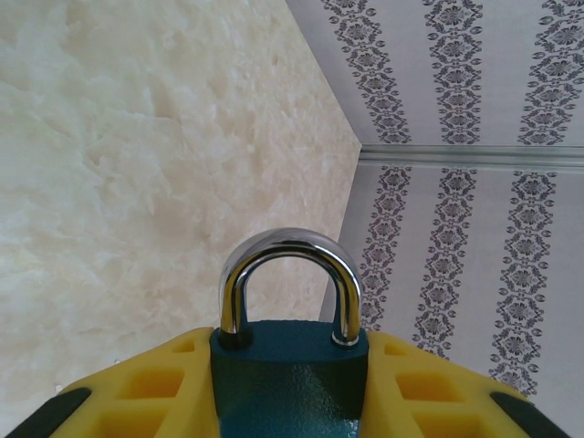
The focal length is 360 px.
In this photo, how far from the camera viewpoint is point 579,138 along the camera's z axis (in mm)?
629

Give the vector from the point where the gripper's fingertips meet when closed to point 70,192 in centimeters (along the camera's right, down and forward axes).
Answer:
(-16.6, -5.7, 18.0)

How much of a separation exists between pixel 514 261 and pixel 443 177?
0.721 feet

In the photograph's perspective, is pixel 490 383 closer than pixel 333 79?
Yes

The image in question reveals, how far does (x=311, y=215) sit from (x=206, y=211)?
0.265 m

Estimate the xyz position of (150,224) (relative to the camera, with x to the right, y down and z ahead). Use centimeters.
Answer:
(-12.9, 0.3, 34.1)

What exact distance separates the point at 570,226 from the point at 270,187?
54.8cm

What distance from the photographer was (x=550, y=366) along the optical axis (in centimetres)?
58.2

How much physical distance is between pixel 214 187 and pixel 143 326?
165mm

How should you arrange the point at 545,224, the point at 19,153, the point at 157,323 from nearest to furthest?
1. the point at 19,153
2. the point at 157,323
3. the point at 545,224

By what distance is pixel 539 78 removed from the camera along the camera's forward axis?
0.533 metres

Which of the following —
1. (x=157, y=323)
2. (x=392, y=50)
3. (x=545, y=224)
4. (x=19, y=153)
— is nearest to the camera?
(x=19, y=153)

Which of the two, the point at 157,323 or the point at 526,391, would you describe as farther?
the point at 526,391

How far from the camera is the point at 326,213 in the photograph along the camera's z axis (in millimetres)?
688

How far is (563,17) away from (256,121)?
40.1cm

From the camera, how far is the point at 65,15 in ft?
0.839

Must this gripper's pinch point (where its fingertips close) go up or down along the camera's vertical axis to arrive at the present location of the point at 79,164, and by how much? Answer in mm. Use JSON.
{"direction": "up", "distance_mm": 79}

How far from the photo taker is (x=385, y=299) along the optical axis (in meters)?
0.737

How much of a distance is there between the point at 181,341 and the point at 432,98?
67.4 cm

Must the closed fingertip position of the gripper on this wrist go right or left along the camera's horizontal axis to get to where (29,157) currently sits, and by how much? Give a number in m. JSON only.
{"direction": "left", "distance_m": 0.179}

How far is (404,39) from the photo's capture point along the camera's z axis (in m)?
0.535

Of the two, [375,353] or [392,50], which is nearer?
[375,353]

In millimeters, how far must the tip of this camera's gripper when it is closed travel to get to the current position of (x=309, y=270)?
565

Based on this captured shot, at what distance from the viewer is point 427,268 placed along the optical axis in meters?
0.722

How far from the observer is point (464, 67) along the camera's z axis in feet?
1.818

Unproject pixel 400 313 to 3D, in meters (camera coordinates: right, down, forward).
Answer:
(0.228, 0.183, 0.715)

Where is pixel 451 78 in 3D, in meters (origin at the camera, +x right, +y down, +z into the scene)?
(0.270, -0.234, 0.582)
